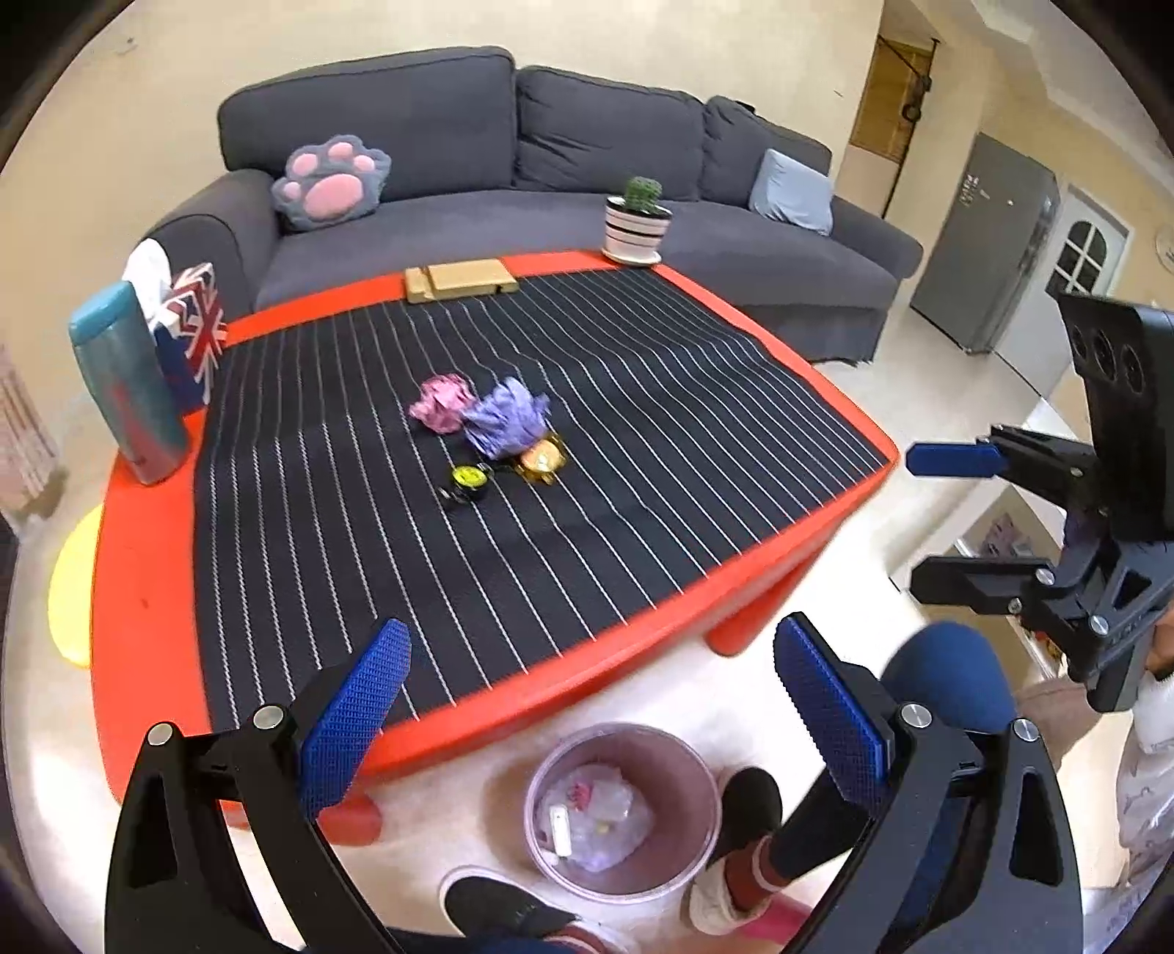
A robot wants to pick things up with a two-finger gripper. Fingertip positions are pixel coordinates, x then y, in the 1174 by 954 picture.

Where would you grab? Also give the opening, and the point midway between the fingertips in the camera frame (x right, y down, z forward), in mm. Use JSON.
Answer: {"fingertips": [[437, 489], [501, 484]], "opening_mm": 42, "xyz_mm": [-78, -7, 282]}

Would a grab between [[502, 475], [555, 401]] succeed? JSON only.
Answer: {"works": true}

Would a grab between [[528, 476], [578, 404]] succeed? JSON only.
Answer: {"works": false, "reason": "slips"}

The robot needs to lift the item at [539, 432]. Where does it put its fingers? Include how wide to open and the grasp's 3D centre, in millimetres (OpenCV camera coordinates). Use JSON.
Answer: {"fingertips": [[462, 457], [555, 404]], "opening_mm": 87, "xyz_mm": [-56, -48, 309]}

